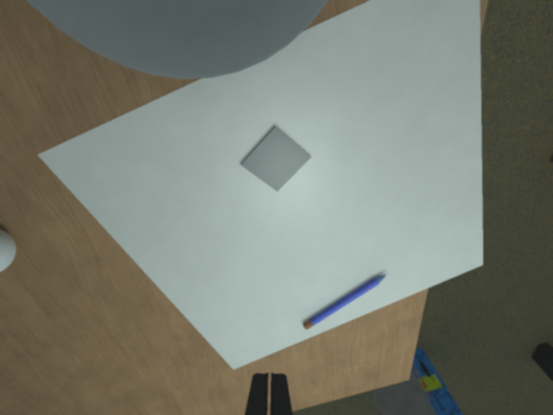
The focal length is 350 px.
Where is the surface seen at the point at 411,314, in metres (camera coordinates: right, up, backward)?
(0.201, -0.158, -0.513)

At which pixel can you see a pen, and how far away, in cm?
(343, 302), 45.2 cm

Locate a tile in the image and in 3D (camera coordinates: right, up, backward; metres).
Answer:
(276, 159), at (0.000, 0.045, -0.325)

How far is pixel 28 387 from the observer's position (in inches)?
17.05

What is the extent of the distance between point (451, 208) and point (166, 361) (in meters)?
0.411

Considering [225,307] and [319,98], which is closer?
[319,98]

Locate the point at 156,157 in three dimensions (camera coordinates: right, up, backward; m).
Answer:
(-0.105, 0.044, -0.303)

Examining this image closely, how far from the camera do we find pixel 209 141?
30.5cm

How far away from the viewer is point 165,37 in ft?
0.797

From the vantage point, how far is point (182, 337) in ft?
1.442

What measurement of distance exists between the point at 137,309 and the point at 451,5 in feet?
1.412

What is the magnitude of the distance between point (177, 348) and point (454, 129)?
16.42 inches

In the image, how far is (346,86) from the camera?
0.993ft

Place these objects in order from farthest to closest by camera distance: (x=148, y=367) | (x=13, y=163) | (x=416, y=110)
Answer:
1. (x=148, y=367)
2. (x=416, y=110)
3. (x=13, y=163)

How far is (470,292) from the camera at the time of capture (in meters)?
2.149

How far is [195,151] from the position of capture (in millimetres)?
307

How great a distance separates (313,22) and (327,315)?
344 millimetres

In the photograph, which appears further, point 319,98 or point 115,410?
point 115,410

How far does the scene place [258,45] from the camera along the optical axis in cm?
25.2
